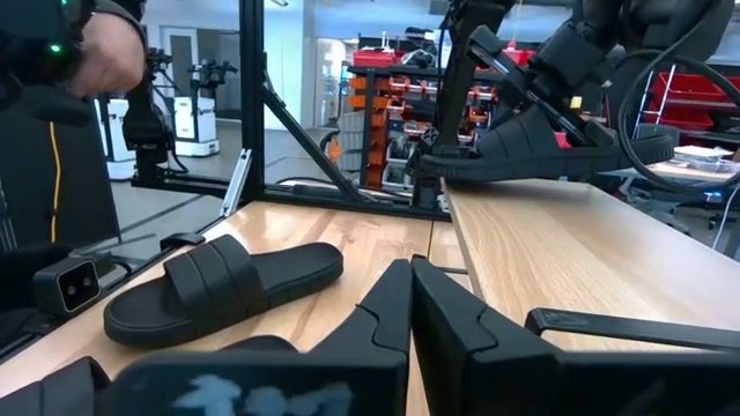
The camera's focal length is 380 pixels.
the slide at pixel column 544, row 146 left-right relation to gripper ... right
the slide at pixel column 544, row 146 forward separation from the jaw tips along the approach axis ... 26.0 cm
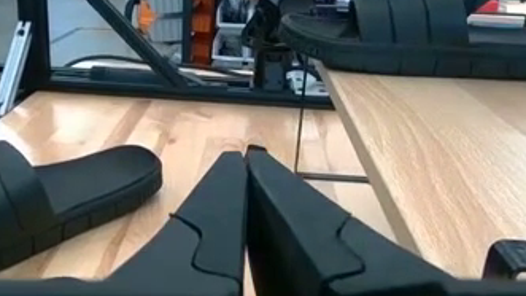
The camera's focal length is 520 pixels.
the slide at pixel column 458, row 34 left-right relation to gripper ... right
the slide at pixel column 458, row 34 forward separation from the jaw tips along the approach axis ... 24.9 cm
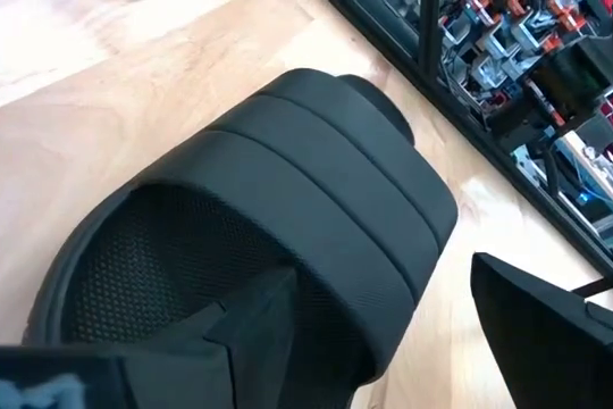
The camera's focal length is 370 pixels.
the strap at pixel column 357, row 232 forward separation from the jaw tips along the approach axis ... 0.7 cm
